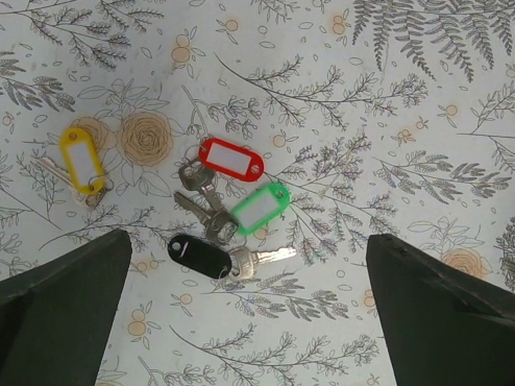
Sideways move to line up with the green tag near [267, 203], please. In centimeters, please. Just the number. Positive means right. 1.2
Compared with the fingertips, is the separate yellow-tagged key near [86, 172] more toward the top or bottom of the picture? Top.
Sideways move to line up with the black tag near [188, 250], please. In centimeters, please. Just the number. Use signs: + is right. -4.6
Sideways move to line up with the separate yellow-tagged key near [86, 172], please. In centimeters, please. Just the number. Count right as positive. -11.6
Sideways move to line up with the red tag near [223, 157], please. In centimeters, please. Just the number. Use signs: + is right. -2.0
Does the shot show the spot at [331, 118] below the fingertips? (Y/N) N.
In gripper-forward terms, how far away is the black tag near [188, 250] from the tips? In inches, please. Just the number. 2.9
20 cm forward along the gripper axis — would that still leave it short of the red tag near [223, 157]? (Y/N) N.
